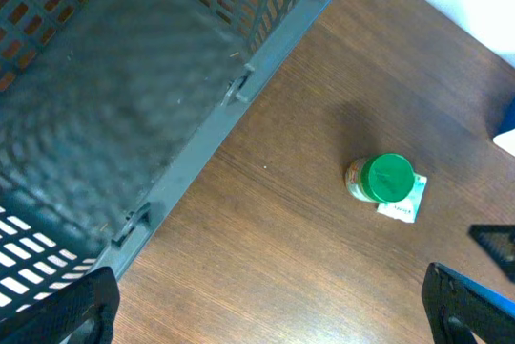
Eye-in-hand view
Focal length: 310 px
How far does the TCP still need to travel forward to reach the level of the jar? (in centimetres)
29.2 centimetres.

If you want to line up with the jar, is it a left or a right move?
Right.

